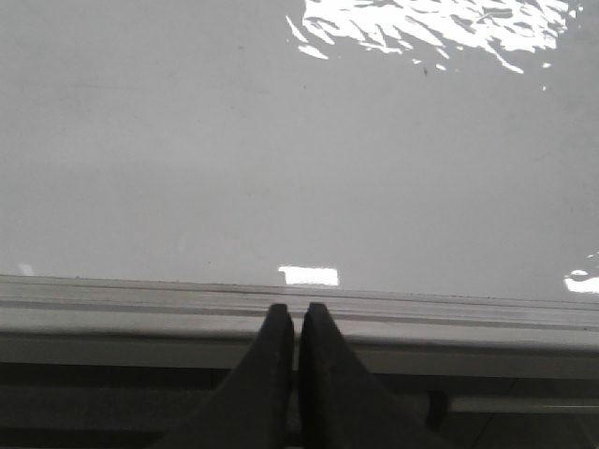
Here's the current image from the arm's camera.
Determine the distance from the surface at 37,139 to the surface at 409,64. Tell me briefly.
Looks like 0.148 m.
Please tell me the depth of the surface at 409,64 as seen from the camera. Tell me briefly.
0.193 m, roughly.
depth from camera for the surface at 537,352
Answer in a sentence.
The surface at 537,352 sits about 0.188 m away.
Camera-to-surface at 306,427 range? Tell me briefly.
Somewhere near 0.089 m.
Quick check: how far is the surface at 416,326 from the surface at 223,345? Tell me briefly.
About 0.075 m, straight-line.
